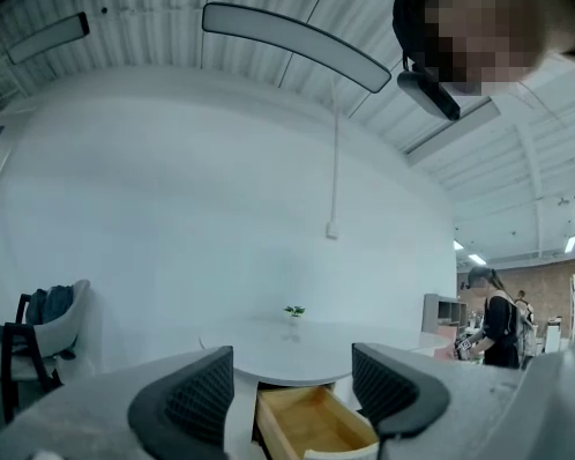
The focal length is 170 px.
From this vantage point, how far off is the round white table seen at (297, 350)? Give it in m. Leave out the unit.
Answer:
0.408
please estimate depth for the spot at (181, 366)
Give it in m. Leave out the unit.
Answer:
0.065
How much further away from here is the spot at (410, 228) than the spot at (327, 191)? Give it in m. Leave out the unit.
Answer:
0.234
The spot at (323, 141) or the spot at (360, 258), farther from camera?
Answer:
spot at (323, 141)
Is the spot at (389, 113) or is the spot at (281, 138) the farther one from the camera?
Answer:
spot at (389, 113)
